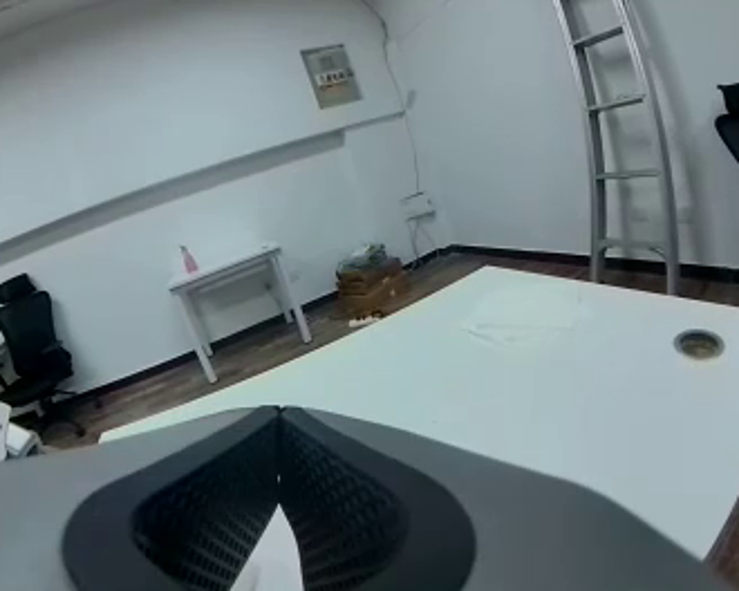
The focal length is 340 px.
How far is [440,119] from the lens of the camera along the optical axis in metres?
2.313

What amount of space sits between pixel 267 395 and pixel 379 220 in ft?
7.554

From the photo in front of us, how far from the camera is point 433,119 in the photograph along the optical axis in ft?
7.772

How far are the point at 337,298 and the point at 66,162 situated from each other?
2.203 m

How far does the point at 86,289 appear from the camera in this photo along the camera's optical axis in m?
1.758

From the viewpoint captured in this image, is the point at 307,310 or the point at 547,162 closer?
the point at 547,162

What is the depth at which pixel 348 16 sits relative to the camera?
2142 mm

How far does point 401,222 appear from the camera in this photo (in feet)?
9.019

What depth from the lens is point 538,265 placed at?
2173 mm

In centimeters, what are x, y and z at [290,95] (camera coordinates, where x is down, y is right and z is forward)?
(-143.6, -52.7, 208.8)

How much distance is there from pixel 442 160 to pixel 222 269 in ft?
6.011

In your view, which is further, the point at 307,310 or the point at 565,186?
the point at 307,310

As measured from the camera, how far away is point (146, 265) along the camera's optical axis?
1.931 meters

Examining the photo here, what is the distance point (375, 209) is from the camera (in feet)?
8.629

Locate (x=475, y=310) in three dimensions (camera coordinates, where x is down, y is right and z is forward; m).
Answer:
(0.027, 0.183, 0.587)

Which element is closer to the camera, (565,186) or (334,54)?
(565,186)

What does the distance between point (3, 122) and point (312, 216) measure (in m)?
2.324

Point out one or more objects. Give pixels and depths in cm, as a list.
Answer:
- thin white tissue (525,319): 51.2 cm
